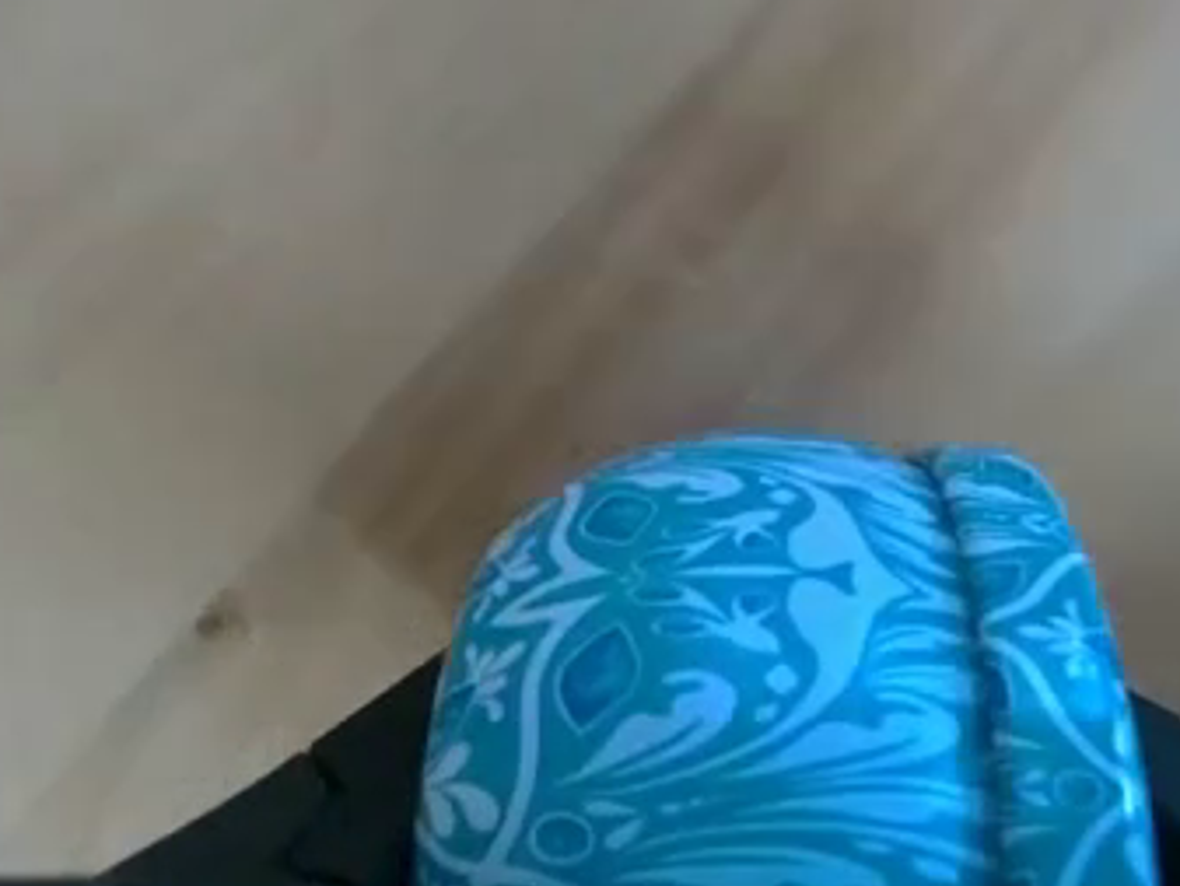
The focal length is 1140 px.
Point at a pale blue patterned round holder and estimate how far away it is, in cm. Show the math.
Position in the image: (786, 863)
Edge pixels: (430, 757), (1137, 761)
Size in pixels = √((1137 − 430)² + (761 − 757)²) = 707 px
Physical size ≈ 3.9 cm
Distance = focal length × physical size ÷ size in pixels = 1140 × 3.9 ÷ 707 = 6.3 cm
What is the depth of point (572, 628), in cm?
6.8
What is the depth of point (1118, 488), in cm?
12.1
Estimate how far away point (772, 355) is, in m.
0.110
